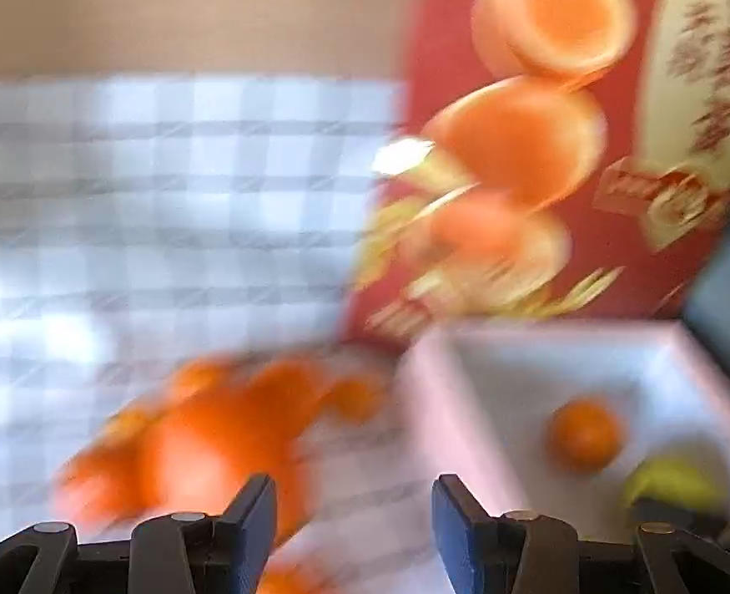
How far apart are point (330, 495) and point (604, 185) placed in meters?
0.23

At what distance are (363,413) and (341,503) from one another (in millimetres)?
57

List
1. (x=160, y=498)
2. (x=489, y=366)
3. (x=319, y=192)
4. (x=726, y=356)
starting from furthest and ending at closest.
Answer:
(x=726, y=356) → (x=319, y=192) → (x=489, y=366) → (x=160, y=498)

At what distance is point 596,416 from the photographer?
0.35 metres

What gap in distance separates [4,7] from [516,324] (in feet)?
1.10

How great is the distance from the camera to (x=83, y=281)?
300mm

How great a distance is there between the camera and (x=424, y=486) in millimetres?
327

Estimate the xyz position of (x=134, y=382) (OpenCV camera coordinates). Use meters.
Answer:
(-0.123, 0.044, 0.315)

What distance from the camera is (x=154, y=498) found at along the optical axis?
0.851 feet

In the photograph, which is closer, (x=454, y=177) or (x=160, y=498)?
(x=160, y=498)

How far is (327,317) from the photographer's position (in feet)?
1.29

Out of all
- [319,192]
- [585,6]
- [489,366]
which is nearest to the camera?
[585,6]

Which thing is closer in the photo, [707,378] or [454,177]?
[454,177]

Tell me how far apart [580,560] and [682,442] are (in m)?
0.35

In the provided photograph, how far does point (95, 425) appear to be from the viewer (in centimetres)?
30.7

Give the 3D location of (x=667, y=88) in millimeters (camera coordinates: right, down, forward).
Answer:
(166, -116, 301)

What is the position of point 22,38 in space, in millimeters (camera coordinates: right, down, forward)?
(-176, -137, 269)

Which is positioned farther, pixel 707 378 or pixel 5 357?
pixel 707 378

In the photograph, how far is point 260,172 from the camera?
36.8cm

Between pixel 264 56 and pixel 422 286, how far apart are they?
16.0 cm

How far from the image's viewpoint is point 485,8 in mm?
276

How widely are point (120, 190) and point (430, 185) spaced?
0.580ft

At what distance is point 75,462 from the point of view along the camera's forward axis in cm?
25.5
